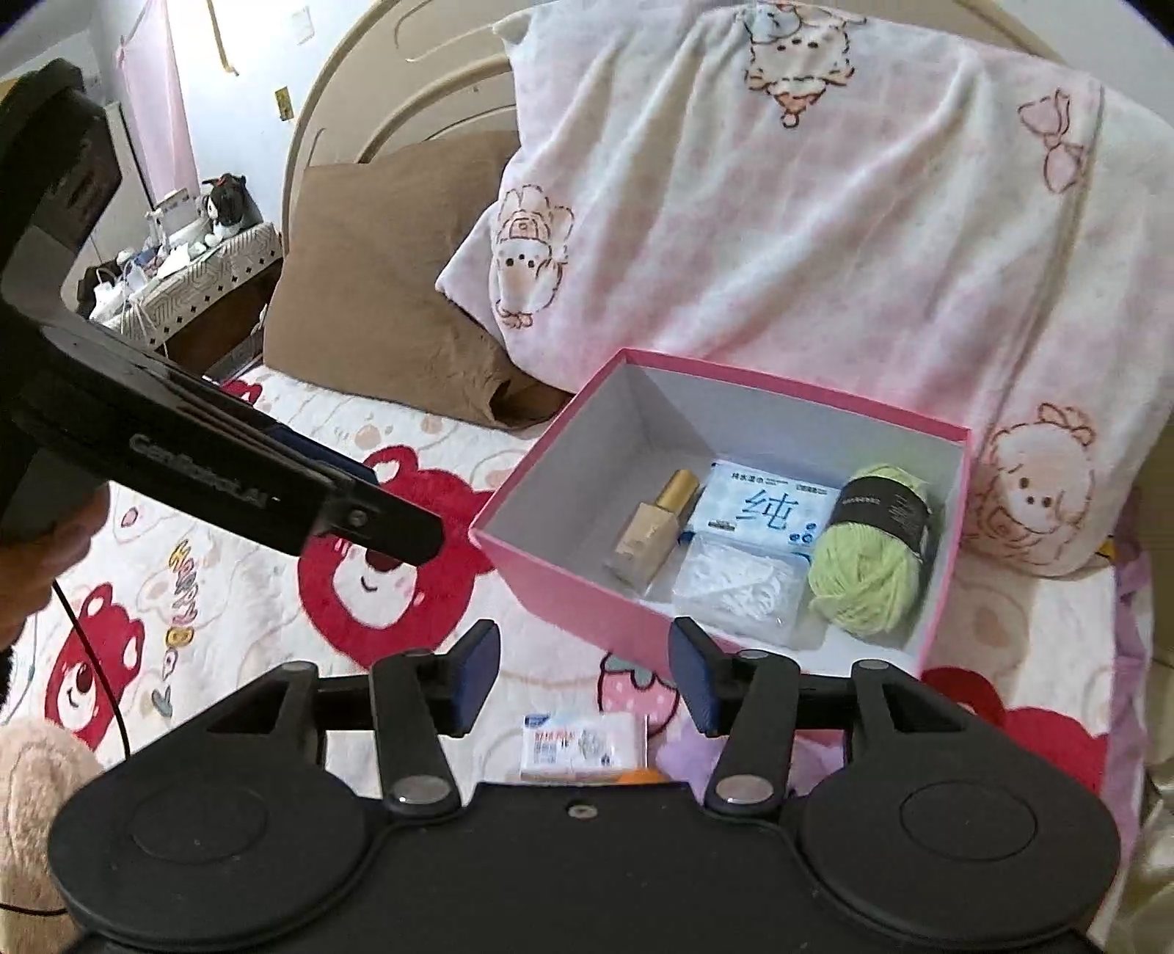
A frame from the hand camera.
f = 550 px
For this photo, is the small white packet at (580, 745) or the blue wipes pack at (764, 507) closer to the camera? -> It's the small white packet.
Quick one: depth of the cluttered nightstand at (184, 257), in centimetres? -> Somewhere near 112.8 centimetres.
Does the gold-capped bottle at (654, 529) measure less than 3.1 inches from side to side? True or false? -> True
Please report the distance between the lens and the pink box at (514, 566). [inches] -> Estimated at 13.6 inches.
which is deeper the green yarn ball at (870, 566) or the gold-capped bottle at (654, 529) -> Probably the gold-capped bottle.
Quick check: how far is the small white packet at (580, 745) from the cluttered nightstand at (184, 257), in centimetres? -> Around 163.4 centimetres.
